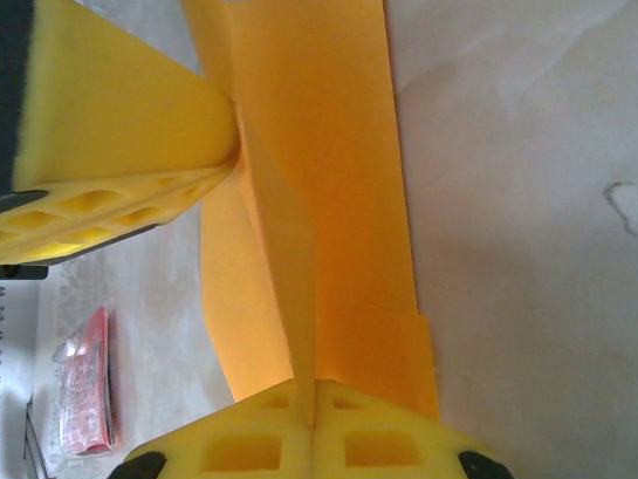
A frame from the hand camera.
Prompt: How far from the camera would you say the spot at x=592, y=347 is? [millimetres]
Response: 64

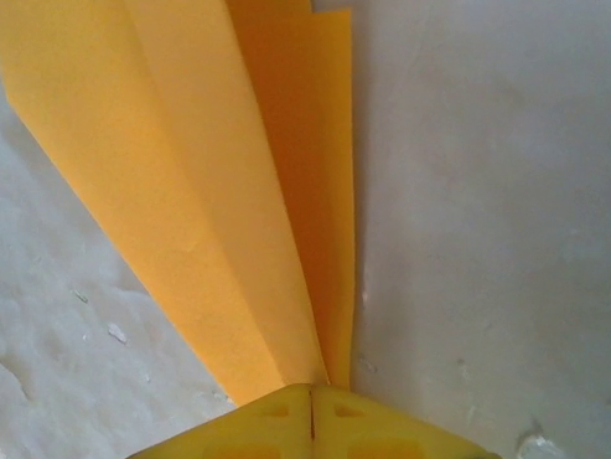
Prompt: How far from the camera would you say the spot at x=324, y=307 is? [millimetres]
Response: 88

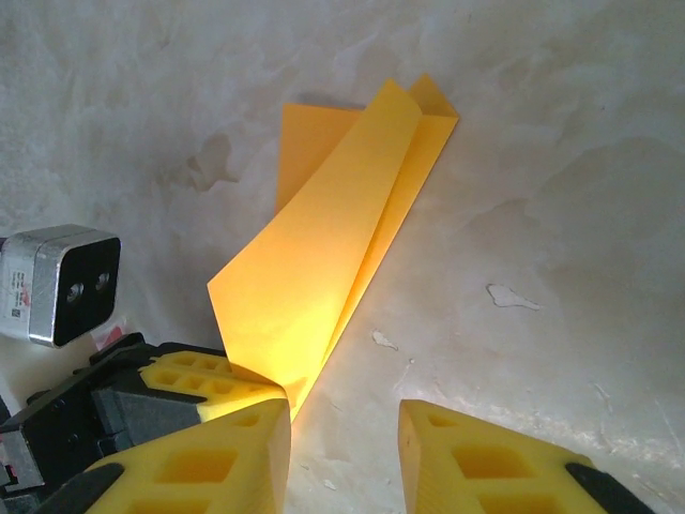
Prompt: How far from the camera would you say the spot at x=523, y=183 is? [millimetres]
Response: 126

